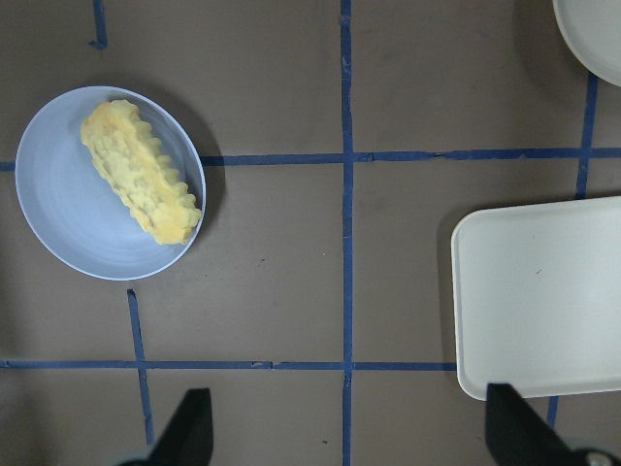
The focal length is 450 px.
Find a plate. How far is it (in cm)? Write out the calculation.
Location: (72, 209)
Endpoints: (110, 86), (110, 279)
Size in pixels = 279 - 86 = 193 px
Actual size ≈ 19.9 cm
Depth = focal length * actual size / size in pixels = 450 * 19.9 / 193 = 46.4 cm
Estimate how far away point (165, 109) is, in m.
0.463
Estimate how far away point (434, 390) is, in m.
0.522
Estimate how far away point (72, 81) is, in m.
0.462
